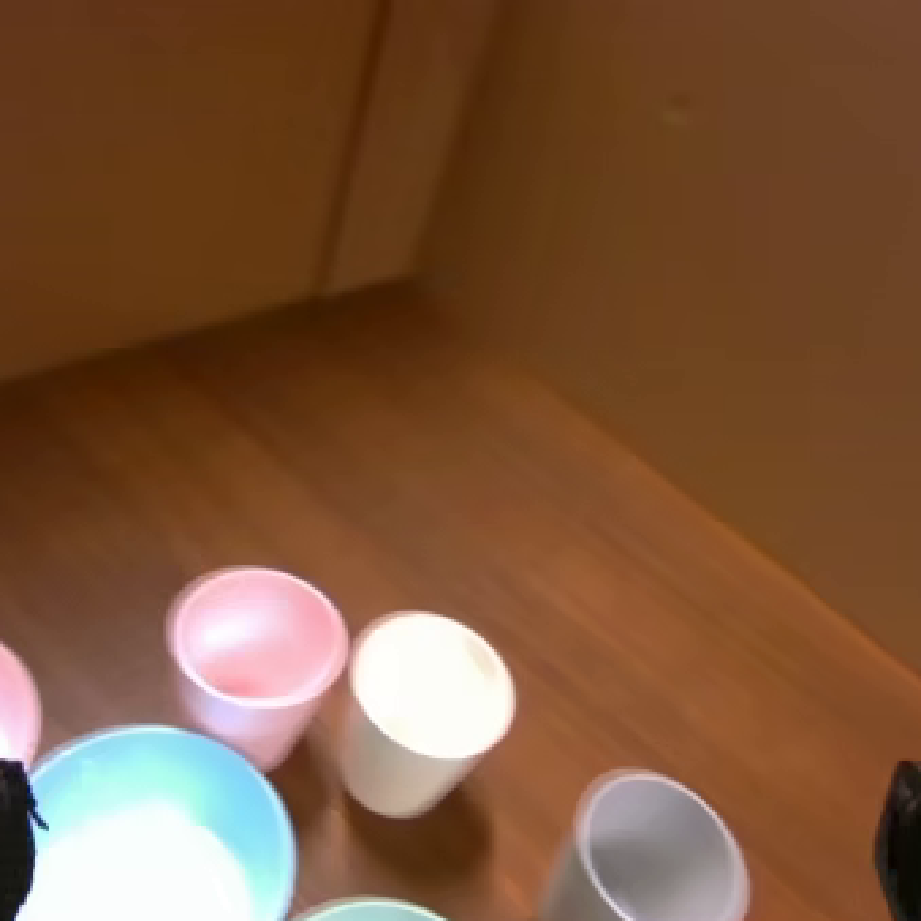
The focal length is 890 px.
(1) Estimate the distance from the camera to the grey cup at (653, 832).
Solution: Seen from the camera, the grey cup at (653, 832) lies at a depth of 42.0cm.
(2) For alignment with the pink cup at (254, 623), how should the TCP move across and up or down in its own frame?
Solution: To center the pink cup at (254, 623) on the tool axis, the gripper moves 10.4cm to the left and 17.9cm down.
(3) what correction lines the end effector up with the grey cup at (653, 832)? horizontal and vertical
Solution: The horizontal and vertical correction to target the grey cup at (653, 832) is 9.0cm to the right and 25.9cm down.
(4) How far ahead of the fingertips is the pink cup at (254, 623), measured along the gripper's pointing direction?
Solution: Counting only the direction the gripper points, the pink cup at (254, 623) is ahead of the jaw tips by 29.2cm.
